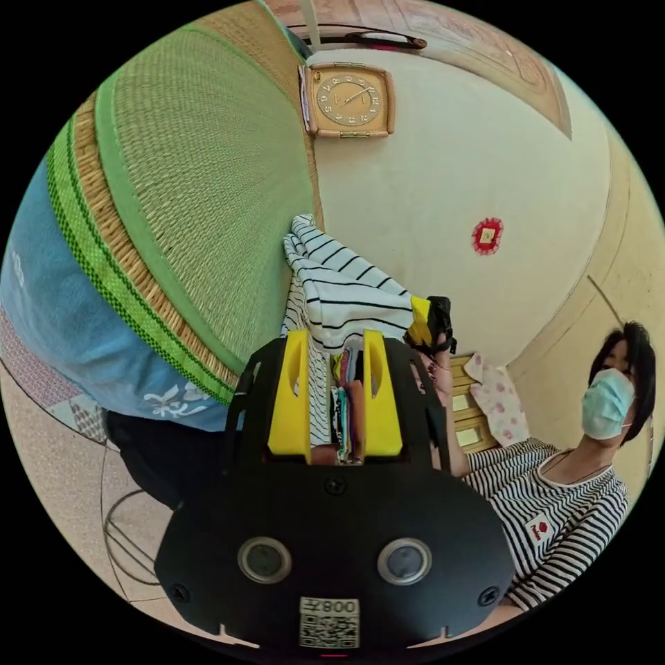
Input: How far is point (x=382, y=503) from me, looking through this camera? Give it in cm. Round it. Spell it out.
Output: Four centimetres
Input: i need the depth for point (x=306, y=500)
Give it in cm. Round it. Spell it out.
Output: Four centimetres
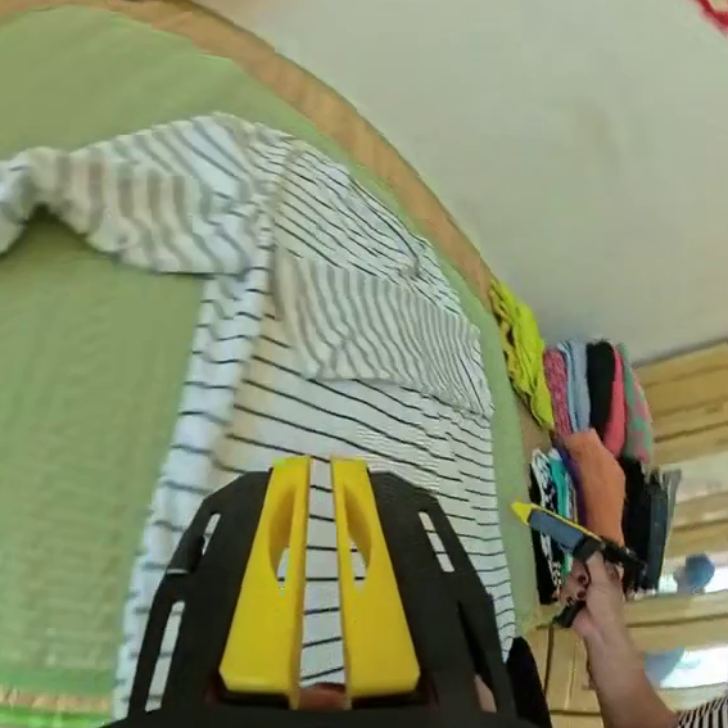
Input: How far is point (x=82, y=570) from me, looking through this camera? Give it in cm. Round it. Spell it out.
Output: Thirteen centimetres
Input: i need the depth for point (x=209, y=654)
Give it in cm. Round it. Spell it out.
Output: Five centimetres
